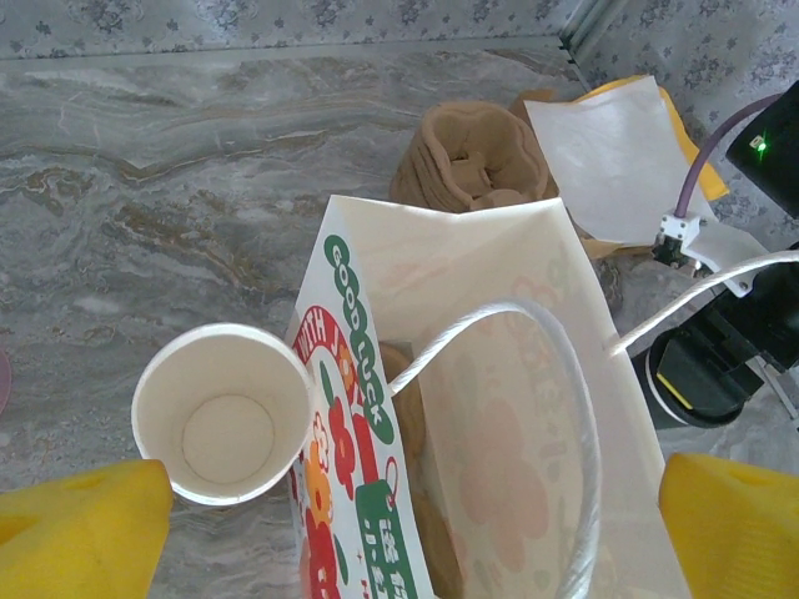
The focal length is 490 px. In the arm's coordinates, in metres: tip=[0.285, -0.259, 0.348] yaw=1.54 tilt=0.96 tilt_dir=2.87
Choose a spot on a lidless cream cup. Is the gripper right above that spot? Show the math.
Lidless cream cup: at (224, 412)
Going straight down, the gripper lands at: (272, 530)
Gap right in the image ≈ -0.047 m
Gap up in the image ≈ 0.074 m
Image right, in the arm's axes = (cos(yaw), sin(yaw)) = (cos(1.54), sin(1.54)) = (0.031, 1.000)
Image up, in the arm's axes = (-sin(yaw), cos(yaw)) = (-1.000, 0.031)
Move = gap right × image right + gap up × image up = -0.047 × (0.031, 1.000) + 0.074 × (-1.000, 0.031) = (-0.075, -0.045) m
New position = tip + move = (0.285, -0.259) + (-0.075, -0.045) = (0.210, -0.304) m
Length of the move = √((-0.075)² + (-0.045)²) = 0.087 m
Lined up (within 0.02 m)? 0.087 ≥ 0.02, so no
